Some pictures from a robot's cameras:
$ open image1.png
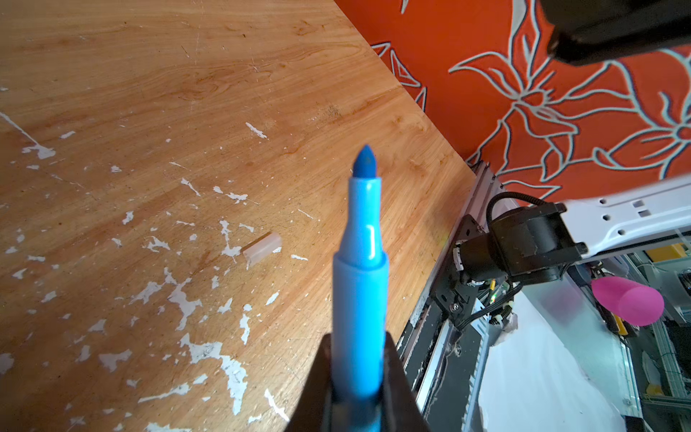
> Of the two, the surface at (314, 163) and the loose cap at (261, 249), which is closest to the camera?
The loose cap at (261, 249)
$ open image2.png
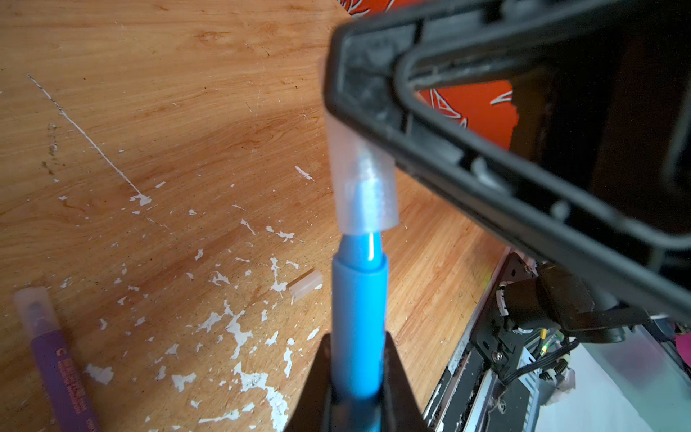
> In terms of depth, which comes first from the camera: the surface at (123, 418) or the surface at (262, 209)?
The surface at (123, 418)
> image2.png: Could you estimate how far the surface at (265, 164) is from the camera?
0.320 m
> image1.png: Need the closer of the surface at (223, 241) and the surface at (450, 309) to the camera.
The surface at (223, 241)
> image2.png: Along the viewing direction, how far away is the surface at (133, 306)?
0.208 m
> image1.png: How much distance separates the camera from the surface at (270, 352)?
0.218 m
